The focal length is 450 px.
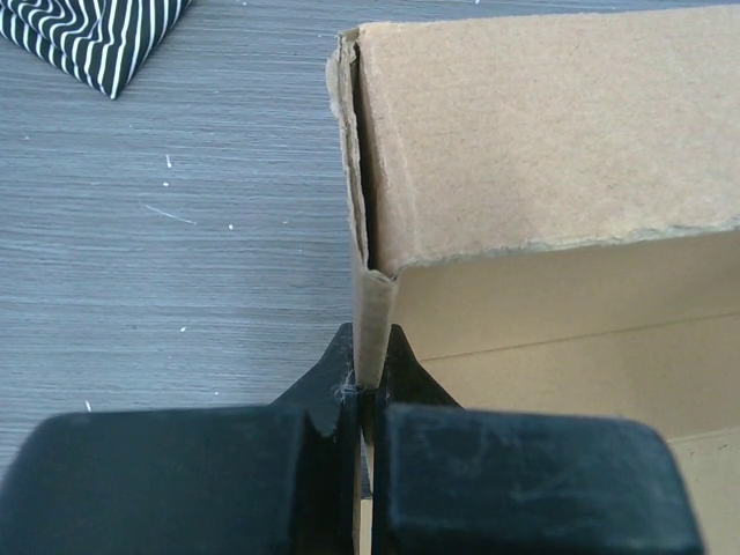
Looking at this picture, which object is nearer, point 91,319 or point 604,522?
point 604,522

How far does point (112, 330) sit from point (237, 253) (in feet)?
0.294

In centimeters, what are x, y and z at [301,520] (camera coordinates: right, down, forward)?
(-0.6, 2.2, 4.1)

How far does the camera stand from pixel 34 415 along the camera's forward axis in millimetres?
264

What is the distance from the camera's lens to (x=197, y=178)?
0.309 m

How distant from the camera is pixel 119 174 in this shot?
1.008ft

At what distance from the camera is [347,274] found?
0.970ft

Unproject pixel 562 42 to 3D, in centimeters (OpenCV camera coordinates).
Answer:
(3.7, -4.6, 8.7)

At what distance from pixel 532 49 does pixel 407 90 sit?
1.06 inches

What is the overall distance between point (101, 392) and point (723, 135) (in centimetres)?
30.8

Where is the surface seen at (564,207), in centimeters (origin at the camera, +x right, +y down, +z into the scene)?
(3.0, -1.1, 7.0)

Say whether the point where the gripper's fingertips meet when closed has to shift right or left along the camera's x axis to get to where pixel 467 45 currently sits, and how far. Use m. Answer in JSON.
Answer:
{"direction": "right", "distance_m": 0.021}

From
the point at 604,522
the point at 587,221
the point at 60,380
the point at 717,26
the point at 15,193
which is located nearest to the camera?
the point at 604,522

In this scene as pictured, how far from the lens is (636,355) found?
234mm

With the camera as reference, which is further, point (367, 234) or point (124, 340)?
point (124, 340)

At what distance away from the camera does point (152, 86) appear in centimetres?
32.7

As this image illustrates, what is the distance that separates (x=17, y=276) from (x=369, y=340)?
303 millimetres

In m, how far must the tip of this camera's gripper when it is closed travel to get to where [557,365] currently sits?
0.132

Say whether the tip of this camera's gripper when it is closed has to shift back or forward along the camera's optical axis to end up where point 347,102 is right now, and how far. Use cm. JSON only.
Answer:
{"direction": "back", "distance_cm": 6.5}

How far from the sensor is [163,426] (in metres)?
0.034

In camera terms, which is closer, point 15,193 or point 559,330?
point 559,330

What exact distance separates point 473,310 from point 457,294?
0.017m

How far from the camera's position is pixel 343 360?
0.363 ft

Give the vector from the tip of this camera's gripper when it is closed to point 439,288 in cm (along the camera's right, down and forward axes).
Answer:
(2.8, -1.4, 2.0)

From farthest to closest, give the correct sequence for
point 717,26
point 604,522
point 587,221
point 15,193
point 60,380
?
point 15,193, point 60,380, point 717,26, point 587,221, point 604,522

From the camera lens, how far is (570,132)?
77 millimetres

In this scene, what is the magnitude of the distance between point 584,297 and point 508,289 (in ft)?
0.126
